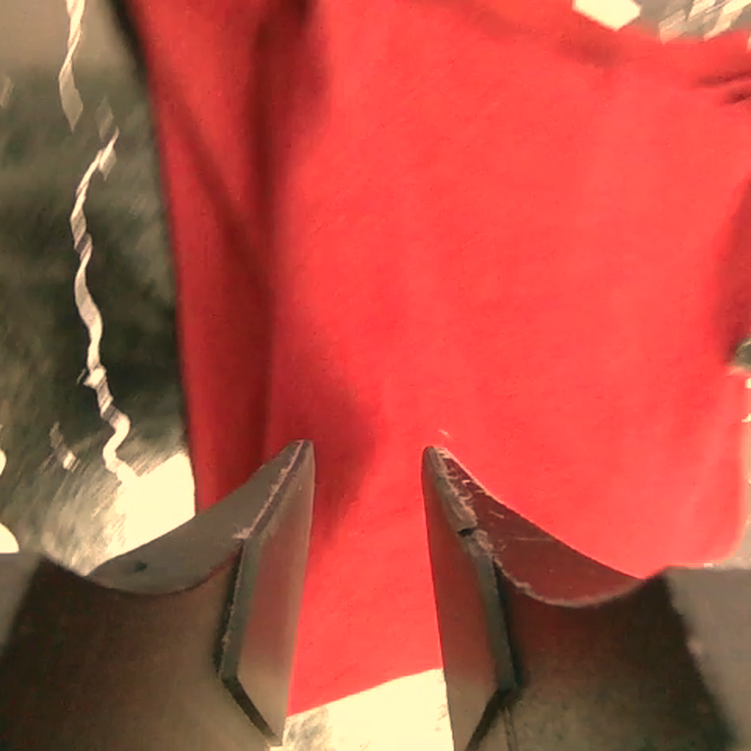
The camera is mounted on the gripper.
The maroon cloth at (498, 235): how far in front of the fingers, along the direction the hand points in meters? 0.078 m
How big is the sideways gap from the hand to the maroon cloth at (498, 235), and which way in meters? 0.040 m right
